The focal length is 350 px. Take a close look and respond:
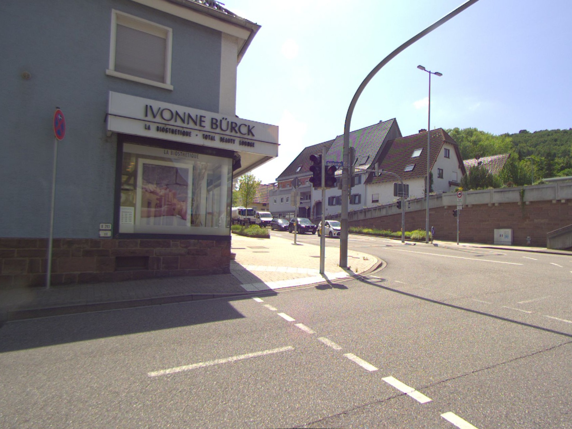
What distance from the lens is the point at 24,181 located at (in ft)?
24.2

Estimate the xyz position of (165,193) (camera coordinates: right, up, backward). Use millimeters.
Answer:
(-3055, 499, -9190)

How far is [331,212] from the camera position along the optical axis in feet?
166

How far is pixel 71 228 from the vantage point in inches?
305

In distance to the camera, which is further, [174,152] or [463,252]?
[463,252]

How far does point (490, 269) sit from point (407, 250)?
275 inches

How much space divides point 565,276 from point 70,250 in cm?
1270

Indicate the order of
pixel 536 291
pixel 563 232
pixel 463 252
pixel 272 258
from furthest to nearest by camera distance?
pixel 563 232
pixel 463 252
pixel 272 258
pixel 536 291

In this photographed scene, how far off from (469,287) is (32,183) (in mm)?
9480

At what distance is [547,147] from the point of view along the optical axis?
58140 millimetres

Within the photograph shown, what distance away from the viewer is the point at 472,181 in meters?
38.6

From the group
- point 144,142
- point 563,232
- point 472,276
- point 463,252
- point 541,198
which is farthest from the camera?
point 541,198

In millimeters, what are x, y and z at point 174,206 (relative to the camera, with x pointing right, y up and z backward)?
(-2854, 193, -9287)

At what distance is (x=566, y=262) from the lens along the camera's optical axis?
13.1 meters

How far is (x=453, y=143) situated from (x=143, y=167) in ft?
149

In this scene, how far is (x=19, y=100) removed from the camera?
7351mm

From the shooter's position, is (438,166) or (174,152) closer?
(174,152)

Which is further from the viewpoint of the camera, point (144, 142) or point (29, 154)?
point (144, 142)

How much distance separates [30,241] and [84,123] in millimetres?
2568

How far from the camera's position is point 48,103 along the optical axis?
7.55 m

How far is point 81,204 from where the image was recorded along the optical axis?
782cm

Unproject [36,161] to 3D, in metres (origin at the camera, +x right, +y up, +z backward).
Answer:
(-5.05, 1.04, -7.46)

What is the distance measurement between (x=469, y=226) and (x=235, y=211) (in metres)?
40.3
